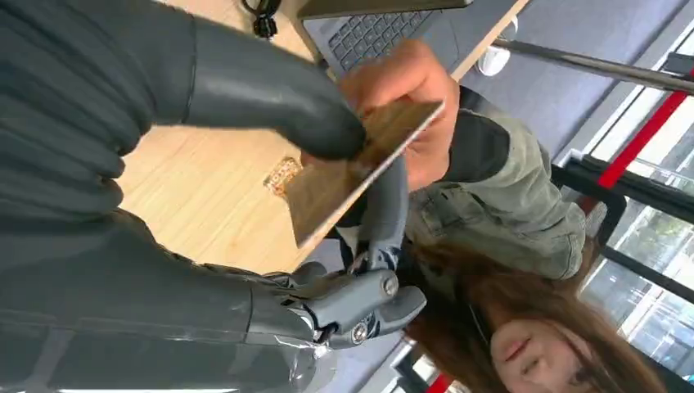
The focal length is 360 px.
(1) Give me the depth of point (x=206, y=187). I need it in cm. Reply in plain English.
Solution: In this image, the depth of point (x=206, y=187) is roughly 42.8 centimetres.
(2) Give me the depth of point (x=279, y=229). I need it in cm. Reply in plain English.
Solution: In this image, the depth of point (x=279, y=229) is roughly 54.3 centimetres.
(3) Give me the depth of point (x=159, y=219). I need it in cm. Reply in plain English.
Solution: In this image, the depth of point (x=159, y=219) is roughly 40.7 centimetres.
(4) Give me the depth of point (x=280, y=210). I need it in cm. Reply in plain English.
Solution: In this image, the depth of point (x=280, y=210) is roughly 52.6 centimetres.
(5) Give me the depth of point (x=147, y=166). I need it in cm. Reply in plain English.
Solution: In this image, the depth of point (x=147, y=166) is roughly 37.1 centimetres.
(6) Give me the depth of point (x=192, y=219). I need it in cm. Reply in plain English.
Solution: In this image, the depth of point (x=192, y=219) is roughly 43.6 centimetres.
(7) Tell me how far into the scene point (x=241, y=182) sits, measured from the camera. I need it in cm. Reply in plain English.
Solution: Looking through the camera, point (x=241, y=182) is about 45.9 centimetres away.
